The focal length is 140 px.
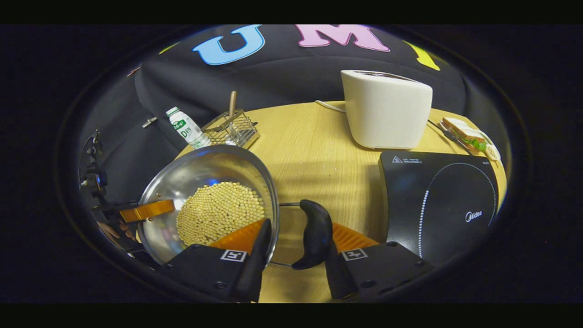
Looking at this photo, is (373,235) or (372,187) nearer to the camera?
(373,235)

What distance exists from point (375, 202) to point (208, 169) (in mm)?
283

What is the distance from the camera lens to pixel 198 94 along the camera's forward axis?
0.476 m

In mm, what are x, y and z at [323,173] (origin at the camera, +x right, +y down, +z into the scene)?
(52, -2, 223)

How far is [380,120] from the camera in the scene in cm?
15.6

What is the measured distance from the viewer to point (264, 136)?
1.152 feet

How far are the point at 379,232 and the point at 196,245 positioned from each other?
0.197 metres

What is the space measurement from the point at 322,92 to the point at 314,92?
3.8cm

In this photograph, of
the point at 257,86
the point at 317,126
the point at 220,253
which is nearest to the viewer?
the point at 220,253

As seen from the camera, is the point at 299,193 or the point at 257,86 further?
the point at 257,86

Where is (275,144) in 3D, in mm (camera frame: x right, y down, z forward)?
(-38, -80, 314)

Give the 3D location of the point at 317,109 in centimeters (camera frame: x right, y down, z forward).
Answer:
(8.5, -24.6, 39.9)

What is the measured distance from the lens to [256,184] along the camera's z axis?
196mm

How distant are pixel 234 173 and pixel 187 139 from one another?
0.958 ft

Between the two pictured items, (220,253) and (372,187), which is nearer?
(220,253)

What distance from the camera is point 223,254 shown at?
0.210ft

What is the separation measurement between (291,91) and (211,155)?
1.714 feet

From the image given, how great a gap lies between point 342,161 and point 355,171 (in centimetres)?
3.3

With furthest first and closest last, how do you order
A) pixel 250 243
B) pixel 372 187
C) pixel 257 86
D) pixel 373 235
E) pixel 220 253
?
pixel 257 86
pixel 372 187
pixel 373 235
pixel 250 243
pixel 220 253

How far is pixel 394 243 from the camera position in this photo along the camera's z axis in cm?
6.2

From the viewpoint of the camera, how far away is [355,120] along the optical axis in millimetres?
202

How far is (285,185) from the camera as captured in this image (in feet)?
0.756

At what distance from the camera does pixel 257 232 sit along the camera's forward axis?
4.38 inches
